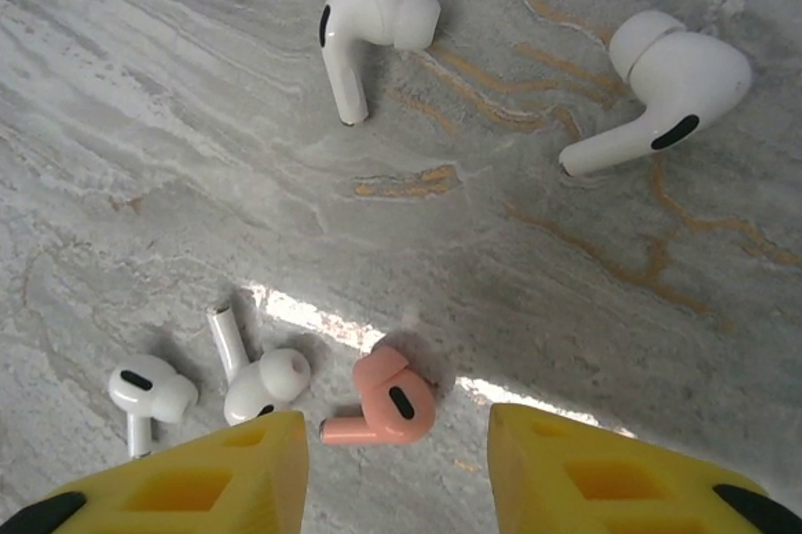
Is the robot hand farther left than the white earbud at (687, 76)?
[A] Yes
[B] No
A
To reach the white earbud at (687, 76), does the coral earbud at (396, 397) need to go left or right, judging by the image?
[A] left
[B] right
B
The coral earbud at (396, 397) remains still. In the picture, must the white earbud at (687, 76) travel down or up to get to it?
[A] down
[B] up
A
Along the gripper's pointing axis, does a displacement of 0.05 m bring the fingertips beyond the plane level with the coral earbud at (396, 397)?
[A] Yes
[B] No
A
Does a 0.04 m forward stroke of the gripper carry the fingertips past the white earbud at (687, 76)?
[A] No
[B] Yes
B
